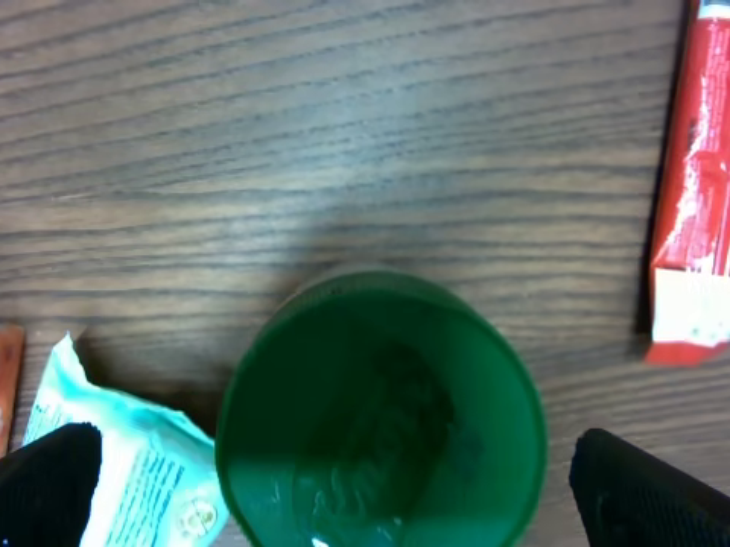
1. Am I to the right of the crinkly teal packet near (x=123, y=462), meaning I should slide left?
Yes
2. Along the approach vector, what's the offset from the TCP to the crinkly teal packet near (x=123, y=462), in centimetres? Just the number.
5
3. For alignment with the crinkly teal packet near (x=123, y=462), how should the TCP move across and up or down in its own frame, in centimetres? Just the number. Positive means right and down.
(-7, 5)
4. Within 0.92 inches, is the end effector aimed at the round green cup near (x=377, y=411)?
Yes
